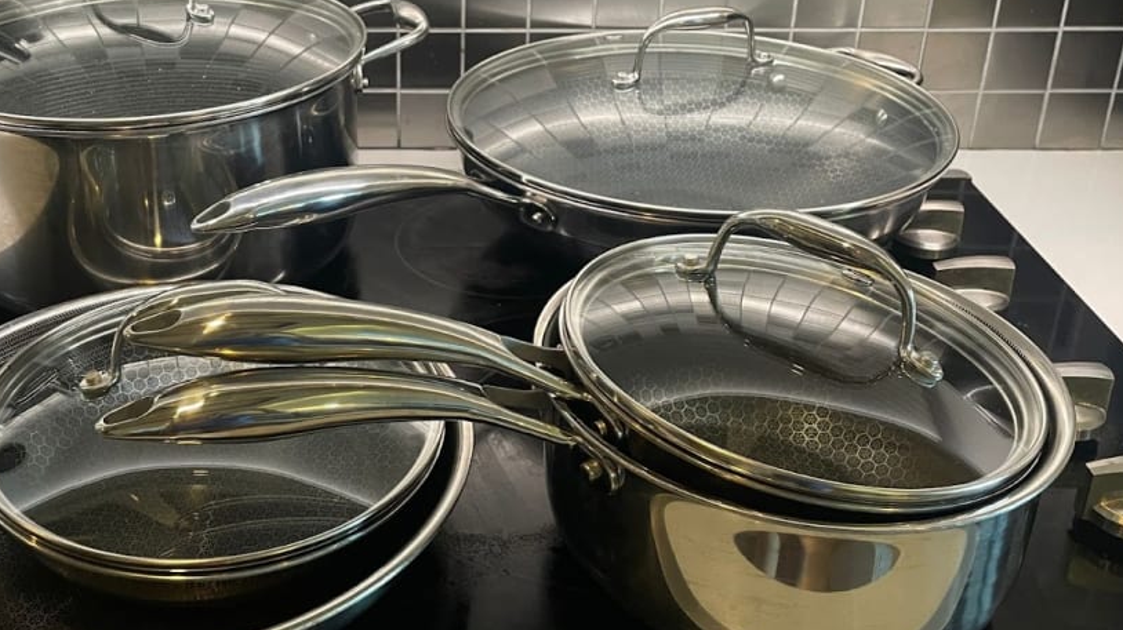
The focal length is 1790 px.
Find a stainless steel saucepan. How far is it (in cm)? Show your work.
Position in the image: (669, 368)
Opposite edges: (124, 335), (1035, 382)
Apparent size = √((1035 - 124)² + (382 - 335)²) = 912 px
Physical size ≈ 38.4 cm
Distance = focal length · physical size / apparent size = 1790 · 38.4 / 912 = 75.4 cm
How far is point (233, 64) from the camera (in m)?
0.996
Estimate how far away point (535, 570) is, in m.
0.818
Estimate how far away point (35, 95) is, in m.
0.959
